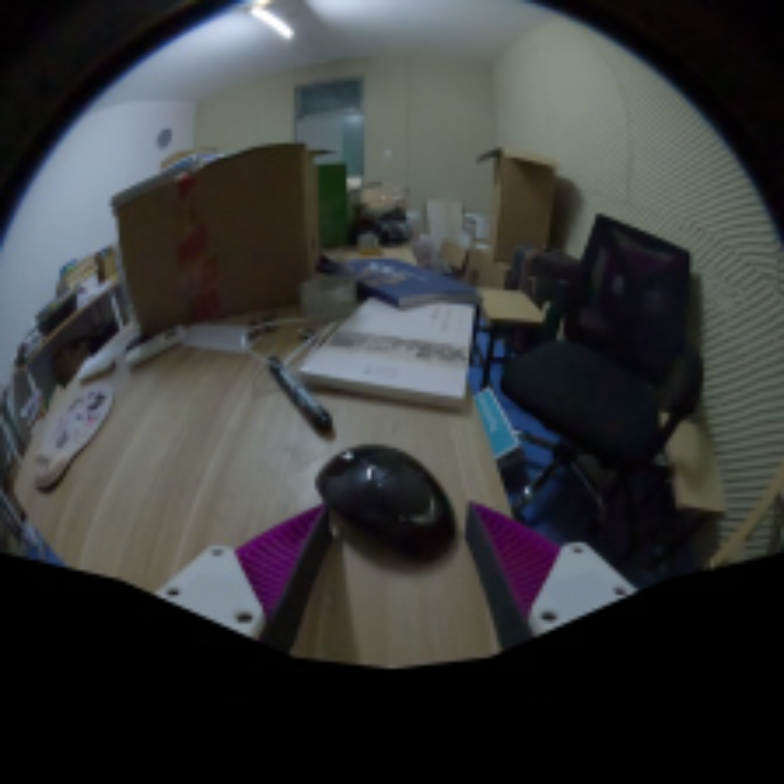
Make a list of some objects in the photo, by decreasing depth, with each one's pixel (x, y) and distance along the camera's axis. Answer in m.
- cardboard box: [453, 253]; 2.611 m
- cardboard box: [484, 271]; 2.094 m
- cardboard box: [523, 187]; 1.486 m
- blue box: [505, 449]; 1.003 m
- black office chair: [614, 372]; 0.868 m
- blue book: [393, 281]; 0.541 m
- clear plastic container: [323, 295]; 0.454 m
- white power strip: [173, 337]; 0.431 m
- cardboard box: [225, 236]; 0.429 m
- white book: [421, 351]; 0.359 m
- black pen: [278, 369]; 0.335 m
- black computer mouse: [376, 488]; 0.189 m

